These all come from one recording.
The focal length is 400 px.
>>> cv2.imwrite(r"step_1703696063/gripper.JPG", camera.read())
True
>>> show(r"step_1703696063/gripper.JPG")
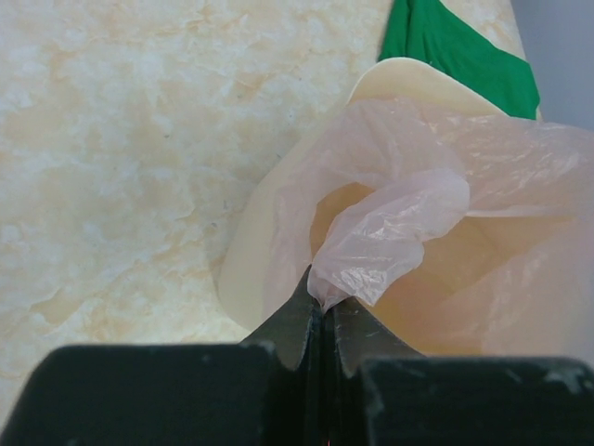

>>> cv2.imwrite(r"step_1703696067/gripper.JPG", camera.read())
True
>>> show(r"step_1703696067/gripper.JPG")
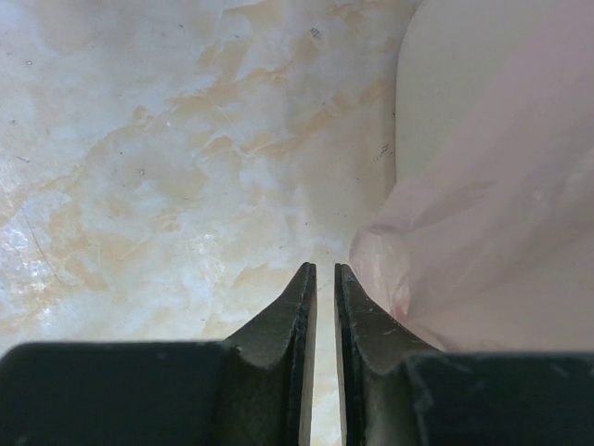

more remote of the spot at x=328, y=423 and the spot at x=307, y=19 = the spot at x=328, y=423
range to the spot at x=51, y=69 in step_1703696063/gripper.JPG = 417 mm
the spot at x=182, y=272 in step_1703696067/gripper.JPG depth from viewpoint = 207 mm
